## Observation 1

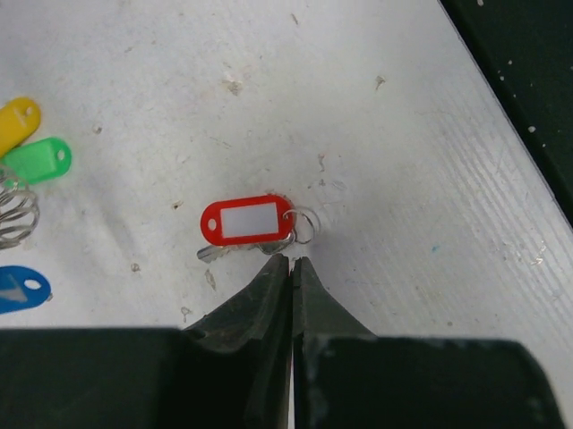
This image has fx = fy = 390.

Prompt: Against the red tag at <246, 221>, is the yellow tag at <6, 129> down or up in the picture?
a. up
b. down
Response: a.

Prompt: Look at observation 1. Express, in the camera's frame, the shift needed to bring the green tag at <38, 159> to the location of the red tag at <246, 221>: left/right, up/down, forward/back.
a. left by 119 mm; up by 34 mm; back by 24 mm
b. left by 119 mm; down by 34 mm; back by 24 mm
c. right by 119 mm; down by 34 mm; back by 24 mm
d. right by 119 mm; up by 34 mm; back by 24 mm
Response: c.

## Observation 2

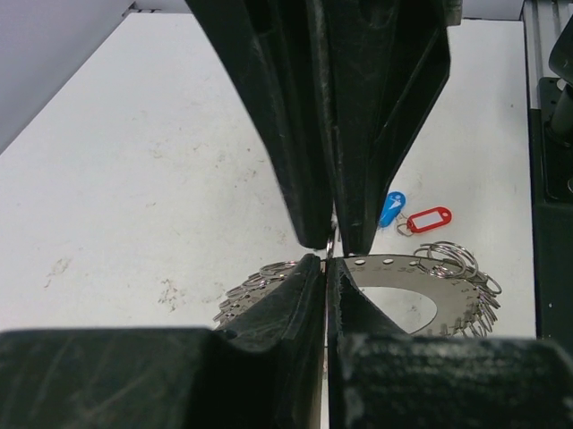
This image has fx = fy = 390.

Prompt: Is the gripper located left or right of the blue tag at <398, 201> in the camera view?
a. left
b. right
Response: a.

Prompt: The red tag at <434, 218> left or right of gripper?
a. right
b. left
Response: a.

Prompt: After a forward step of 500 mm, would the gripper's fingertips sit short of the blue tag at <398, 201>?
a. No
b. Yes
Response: a.

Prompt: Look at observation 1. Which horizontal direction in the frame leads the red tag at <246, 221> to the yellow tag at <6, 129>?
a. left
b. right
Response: a.

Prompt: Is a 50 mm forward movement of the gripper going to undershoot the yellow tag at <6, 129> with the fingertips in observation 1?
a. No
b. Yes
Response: b.

